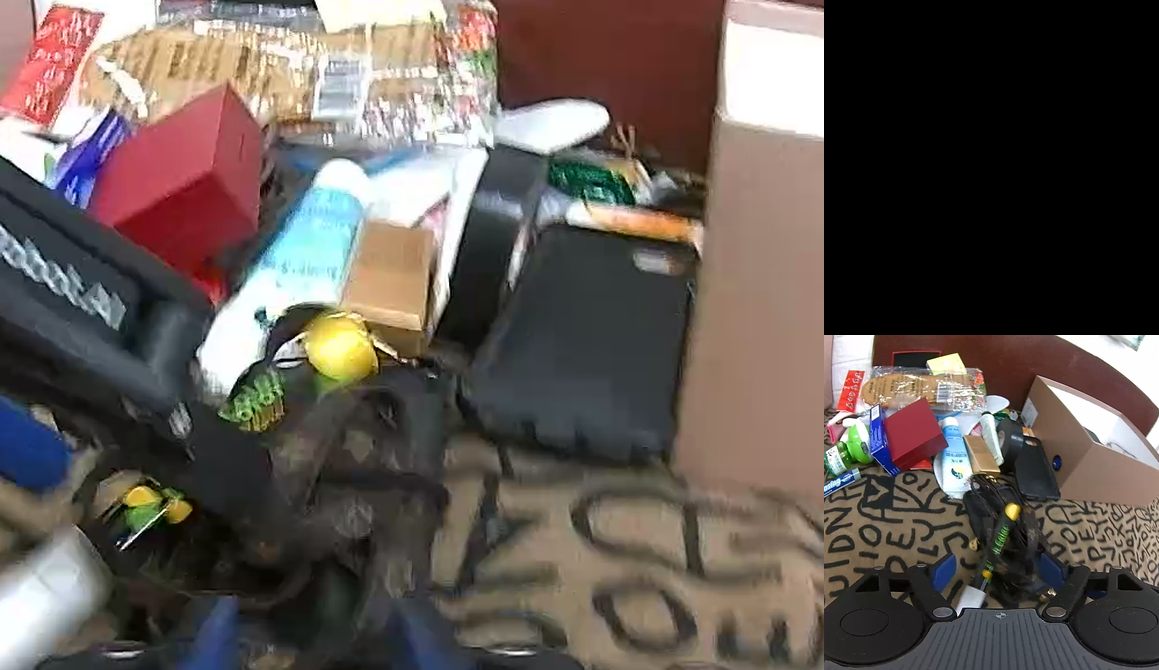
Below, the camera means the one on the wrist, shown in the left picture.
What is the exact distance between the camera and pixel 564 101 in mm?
501

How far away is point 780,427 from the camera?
25.2 centimetres

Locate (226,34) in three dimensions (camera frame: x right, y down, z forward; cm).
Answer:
(-9.9, -16.7, 45.3)

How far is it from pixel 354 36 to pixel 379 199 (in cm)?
9.9

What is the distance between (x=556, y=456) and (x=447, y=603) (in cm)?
7.7

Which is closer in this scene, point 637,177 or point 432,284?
point 432,284

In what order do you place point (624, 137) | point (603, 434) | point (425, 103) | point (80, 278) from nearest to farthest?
point (80, 278)
point (603, 434)
point (425, 103)
point (624, 137)

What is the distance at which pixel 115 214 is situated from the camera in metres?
0.332

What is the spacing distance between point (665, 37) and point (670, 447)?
29.6 cm

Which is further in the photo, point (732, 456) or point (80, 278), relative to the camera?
point (732, 456)

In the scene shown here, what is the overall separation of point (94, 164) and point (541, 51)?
0.266m

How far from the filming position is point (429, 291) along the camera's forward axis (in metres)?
0.334

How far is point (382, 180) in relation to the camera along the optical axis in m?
0.422

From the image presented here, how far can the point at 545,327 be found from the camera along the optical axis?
31.0 cm

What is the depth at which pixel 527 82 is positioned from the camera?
1.654ft

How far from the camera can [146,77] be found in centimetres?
44.5

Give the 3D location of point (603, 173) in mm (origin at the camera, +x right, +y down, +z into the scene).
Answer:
(103, -87, 453)

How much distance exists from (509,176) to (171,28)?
0.247 metres

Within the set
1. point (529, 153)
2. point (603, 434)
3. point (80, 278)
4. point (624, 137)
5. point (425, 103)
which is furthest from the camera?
point (624, 137)

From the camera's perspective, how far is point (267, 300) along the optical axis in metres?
0.334

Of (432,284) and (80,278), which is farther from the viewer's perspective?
(432,284)

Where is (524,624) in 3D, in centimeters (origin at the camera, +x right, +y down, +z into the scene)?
(3.0, 7.3, 21.2)

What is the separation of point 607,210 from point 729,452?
0.181 meters
